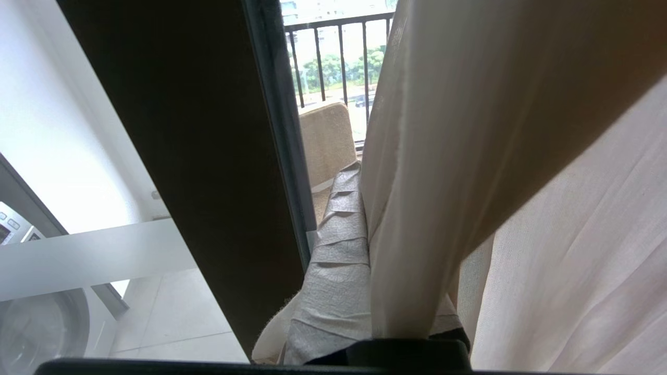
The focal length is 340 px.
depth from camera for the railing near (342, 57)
About 162 centimetres
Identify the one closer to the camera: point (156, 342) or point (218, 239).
Point (218, 239)
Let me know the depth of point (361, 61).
About 165 centimetres
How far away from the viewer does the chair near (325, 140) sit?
About 153 centimetres
